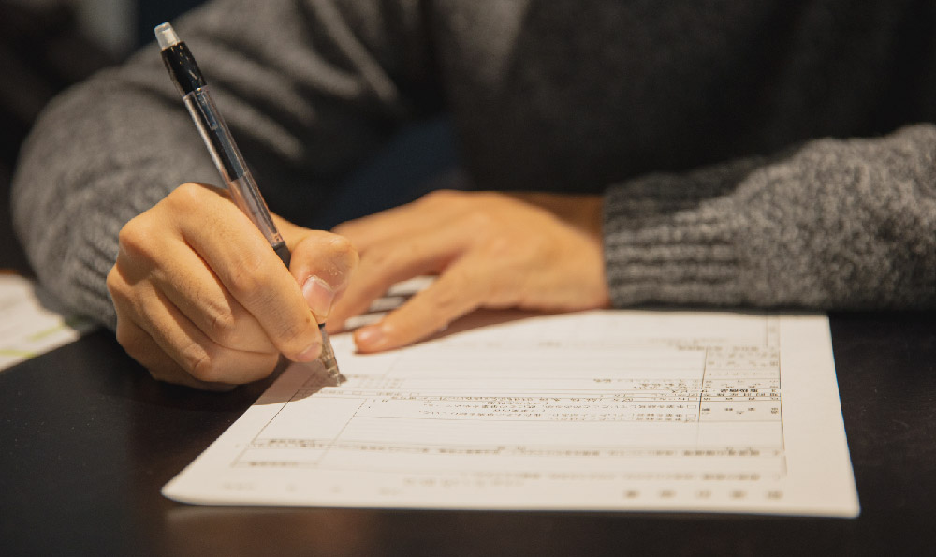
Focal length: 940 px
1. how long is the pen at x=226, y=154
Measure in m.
0.134
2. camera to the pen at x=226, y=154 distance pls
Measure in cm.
32.4
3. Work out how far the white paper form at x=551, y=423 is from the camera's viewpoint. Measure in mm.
300
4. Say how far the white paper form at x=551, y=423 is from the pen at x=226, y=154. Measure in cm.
14.3
